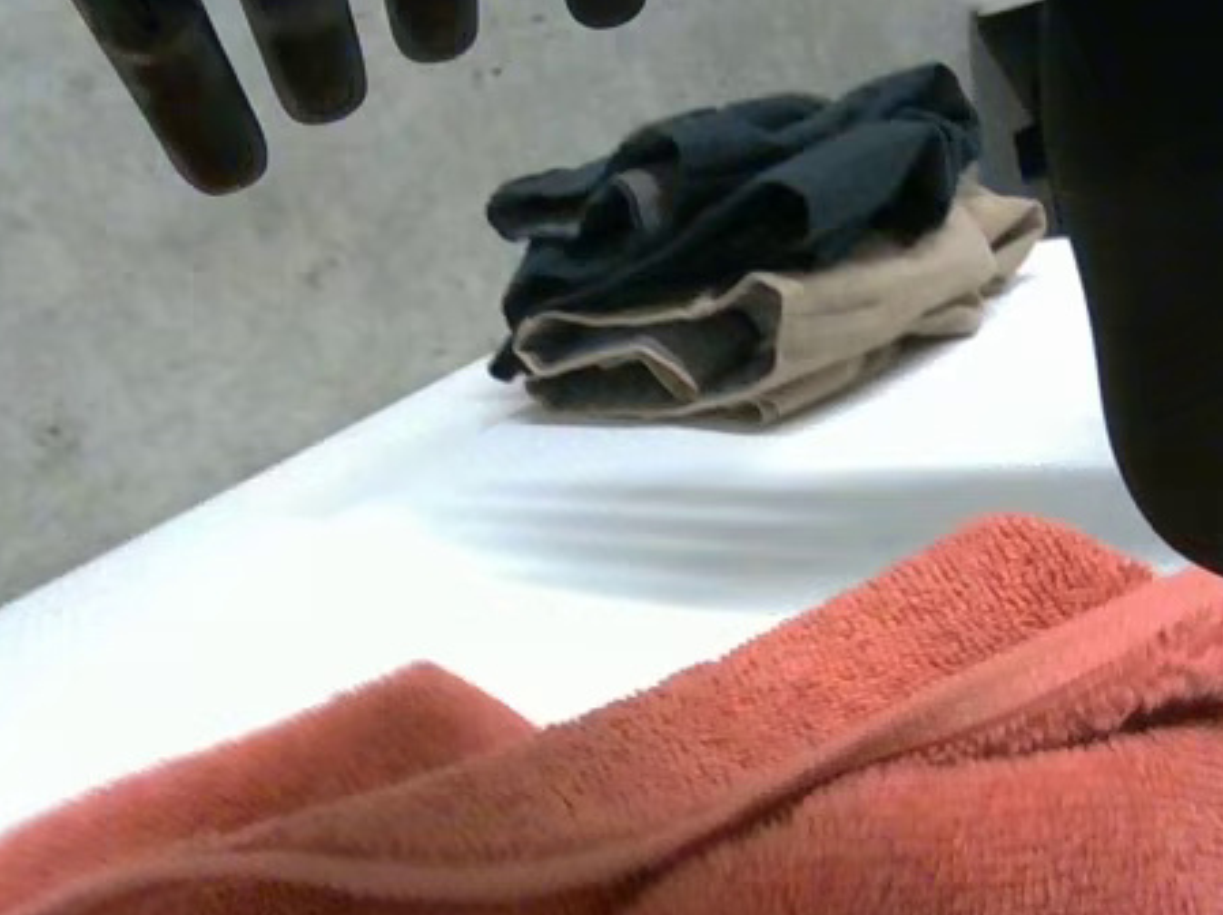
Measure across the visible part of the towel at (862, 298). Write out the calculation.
True size: about 28.2 cm
Opposite edges: (544, 404), (1036, 241)
Apparent size = sqrt((1036 - 544)^2 + (404 - 241)^2) = 518 px
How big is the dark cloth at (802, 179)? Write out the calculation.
True size: about 23.4 cm
Opposite edges: (527, 240), (979, 140)
Apparent size = sqrt((979 - 527)^2 + (240 - 140)^2) = 463 px
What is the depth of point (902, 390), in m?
0.476
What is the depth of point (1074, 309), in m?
0.514
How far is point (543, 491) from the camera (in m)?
0.488
